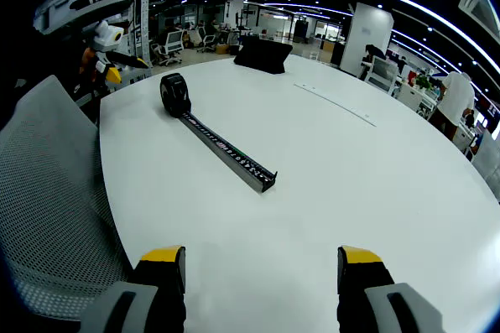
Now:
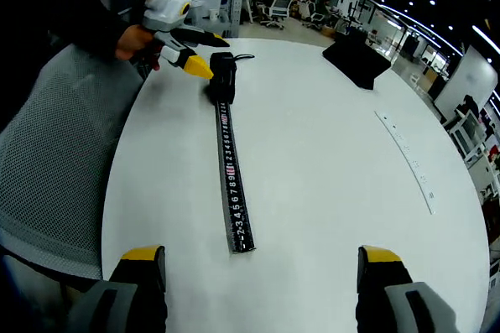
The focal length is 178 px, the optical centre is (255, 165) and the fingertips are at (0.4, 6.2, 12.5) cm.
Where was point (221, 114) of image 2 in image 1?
[188, 119]
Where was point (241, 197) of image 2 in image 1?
[251, 162]
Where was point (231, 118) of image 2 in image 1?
[198, 119]
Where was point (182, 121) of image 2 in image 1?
[156, 134]
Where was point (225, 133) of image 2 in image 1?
[202, 130]
